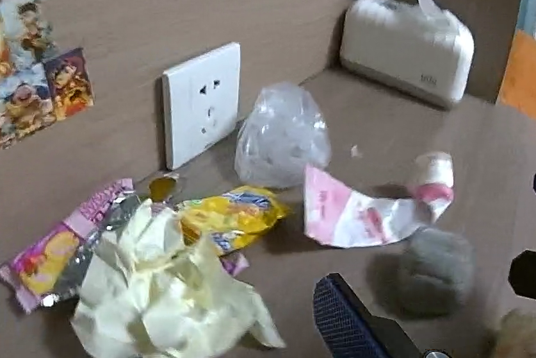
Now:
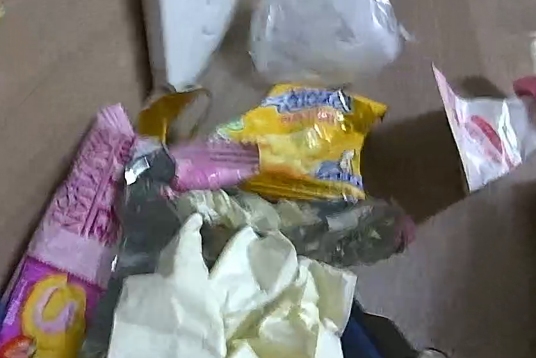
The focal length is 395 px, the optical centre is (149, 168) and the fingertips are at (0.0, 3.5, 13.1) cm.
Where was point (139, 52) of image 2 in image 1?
[159, 134]
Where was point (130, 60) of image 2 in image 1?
[152, 138]
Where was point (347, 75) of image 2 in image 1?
[295, 179]
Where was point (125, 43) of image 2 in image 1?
[152, 127]
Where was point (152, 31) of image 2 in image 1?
[166, 126]
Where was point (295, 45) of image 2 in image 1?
[261, 160]
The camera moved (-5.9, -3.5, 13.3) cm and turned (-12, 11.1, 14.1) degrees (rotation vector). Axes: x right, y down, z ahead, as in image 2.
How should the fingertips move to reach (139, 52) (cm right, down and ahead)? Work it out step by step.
Same point in image 1: (159, 134)
Lens distortion: small
With the camera's turn undone = (159, 134) rotated by (12, -11.1, -14.1) degrees = (61, 55)
Shift in x = 61 - 139 = -78 px
Pixels from centre = 61 - 149 = -88 px
Depth = (focal length * move right - pixels from centre * move ahead) / shift = (395 * (-5.9) - (-88) * 13.3) / (-78) = (-2330.5 - (-1170.4)) / (-78) = -1160.1 / (-78) = 14.9 cm
Right of the camera = (x - centre x) * depth / focal length = (139 - 149) * 14.9 / 395 = -0.4 cm
Down from the camera = (y - centre y) * depth / focal length = (52 - 168) * 14.9 / 395 = -4.4 cm
From the fingertips = (right, down, depth) - fingertips = (-0.4, -4.4, 14.9) - (0.0, 3.5, 13.1) = (-0.4, -7.9, 1.8) cm
Between the fingers? no
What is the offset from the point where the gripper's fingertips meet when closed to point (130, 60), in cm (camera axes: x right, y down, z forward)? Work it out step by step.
Same point in image 1: (152, 138)
Lens distortion: small
With the camera's turn undone = (152, 138) rotated by (12, -11.1, -14.1) degrees = (55, 61)
Shift in x = 55 - 130 = -75 px
Pixels from centre = 55 - 149 = -94 px
Depth = (focal length * move right - pixels from centre * move ahead) / shift = (395 * (-5.9) - (-94) * 13.3) / (-75) = (-2330.5 - (-1250.2)) / (-75) = -1080.3 / (-75) = 14.4 cm
Right of the camera = (x - centre x) * depth / focal length = (130 - 149) * 14.4 / 395 = -0.7 cm
Down from the camera = (y - centre y) * depth / focal length = (60 - 168) * 14.4 / 395 = -3.9 cm
From the fingertips = (right, down, depth) - fingertips = (-0.7, -3.9, 14.4) - (0.0, 3.5, 13.1) = (-0.7, -7.4, 1.3) cm
Between the fingers? no
